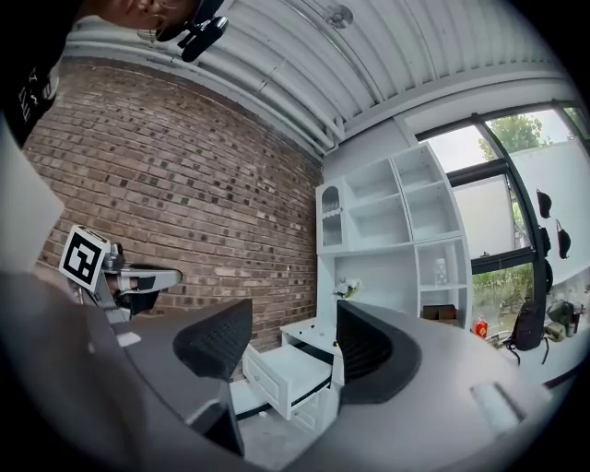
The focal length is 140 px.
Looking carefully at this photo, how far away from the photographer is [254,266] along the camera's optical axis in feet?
2.88

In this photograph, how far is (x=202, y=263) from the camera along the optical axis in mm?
663

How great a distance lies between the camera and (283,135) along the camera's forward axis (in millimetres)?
1311

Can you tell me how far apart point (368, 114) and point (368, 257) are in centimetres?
161.2

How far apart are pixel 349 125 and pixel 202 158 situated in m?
1.66

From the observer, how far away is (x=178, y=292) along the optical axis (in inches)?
21.60

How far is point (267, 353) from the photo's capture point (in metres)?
0.64

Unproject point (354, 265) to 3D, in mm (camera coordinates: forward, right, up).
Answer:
(1152, 531, -283)

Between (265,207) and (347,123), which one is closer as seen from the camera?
(265,207)

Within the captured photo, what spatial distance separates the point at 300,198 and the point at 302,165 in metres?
0.44

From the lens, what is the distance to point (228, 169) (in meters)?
0.85

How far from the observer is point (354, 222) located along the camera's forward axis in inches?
41.43

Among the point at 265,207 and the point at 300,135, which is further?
the point at 300,135

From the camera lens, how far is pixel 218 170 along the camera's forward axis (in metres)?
0.80

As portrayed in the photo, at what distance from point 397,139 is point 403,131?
11.9 cm

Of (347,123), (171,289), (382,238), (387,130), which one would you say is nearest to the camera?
(171,289)

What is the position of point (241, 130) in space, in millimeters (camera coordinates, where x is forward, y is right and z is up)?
(959, -433, 859)

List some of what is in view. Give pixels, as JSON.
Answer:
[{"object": "drawer", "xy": [290, 370]}]
